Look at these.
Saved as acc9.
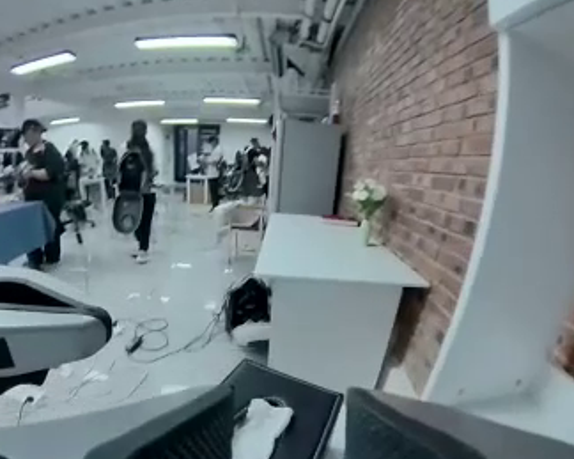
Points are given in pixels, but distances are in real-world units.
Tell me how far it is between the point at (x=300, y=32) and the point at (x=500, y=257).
approx. 3.02 m
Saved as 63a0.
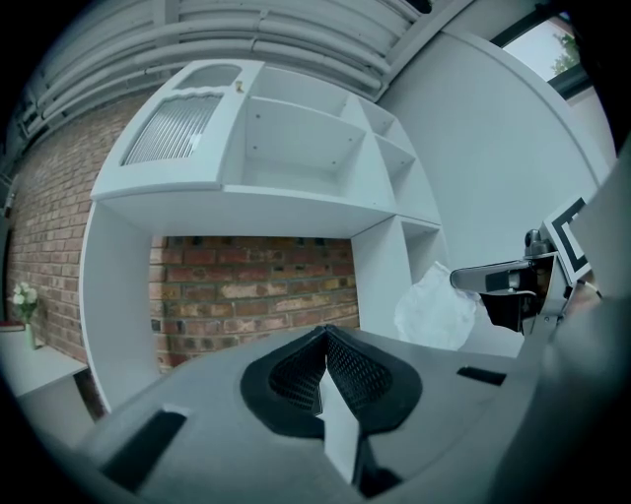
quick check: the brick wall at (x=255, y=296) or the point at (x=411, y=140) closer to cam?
the brick wall at (x=255, y=296)
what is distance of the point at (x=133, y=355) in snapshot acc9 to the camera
approx. 1.30 m
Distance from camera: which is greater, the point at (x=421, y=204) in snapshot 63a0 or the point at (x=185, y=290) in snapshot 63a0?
the point at (x=421, y=204) in snapshot 63a0
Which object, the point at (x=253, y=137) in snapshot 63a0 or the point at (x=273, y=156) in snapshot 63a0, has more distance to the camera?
the point at (x=273, y=156) in snapshot 63a0
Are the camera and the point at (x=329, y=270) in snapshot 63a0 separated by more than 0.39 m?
yes
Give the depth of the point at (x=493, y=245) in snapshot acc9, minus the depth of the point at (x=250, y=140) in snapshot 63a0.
-0.14 m
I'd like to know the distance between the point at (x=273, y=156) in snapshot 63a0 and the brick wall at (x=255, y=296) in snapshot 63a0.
approx. 0.52 m
